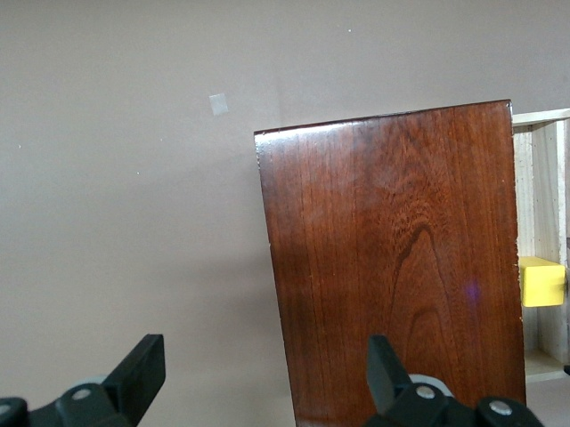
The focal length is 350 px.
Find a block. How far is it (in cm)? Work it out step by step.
Location: (541, 282)
Edges: (541, 258), (541, 307)
Size in pixels = 307 − 258 = 49 px
Actual size ≈ 5.9 cm
Depth = focal length × actual size / size in pixels = 350 × 5.9 / 49 = 42.1 cm
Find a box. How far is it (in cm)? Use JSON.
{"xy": [391, 258], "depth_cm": 35.0}
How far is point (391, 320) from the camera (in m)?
0.359
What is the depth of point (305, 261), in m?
0.348
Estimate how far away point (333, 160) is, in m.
0.337
